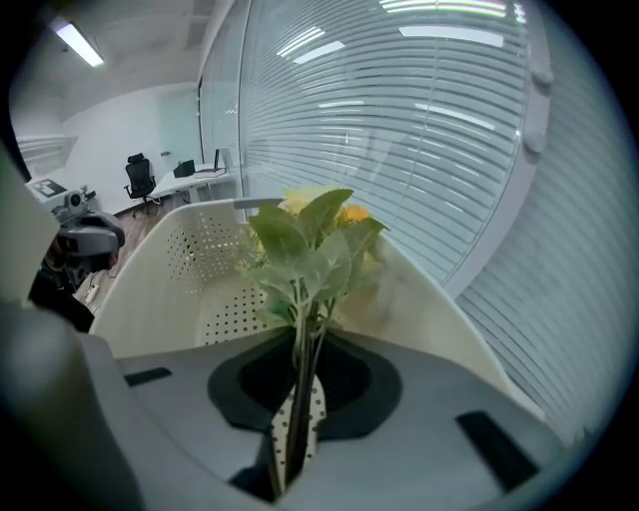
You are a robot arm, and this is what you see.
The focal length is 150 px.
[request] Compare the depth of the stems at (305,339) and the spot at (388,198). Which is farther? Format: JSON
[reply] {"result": "spot at (388,198)"}
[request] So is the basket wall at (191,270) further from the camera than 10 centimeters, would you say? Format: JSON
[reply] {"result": true}
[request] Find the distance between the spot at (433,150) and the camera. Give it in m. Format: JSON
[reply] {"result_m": 0.175}
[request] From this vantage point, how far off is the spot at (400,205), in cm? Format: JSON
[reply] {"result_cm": 25.5}
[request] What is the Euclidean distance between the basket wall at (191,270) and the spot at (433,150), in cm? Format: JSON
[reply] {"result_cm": 42.2}
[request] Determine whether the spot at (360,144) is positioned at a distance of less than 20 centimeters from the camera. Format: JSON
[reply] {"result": false}
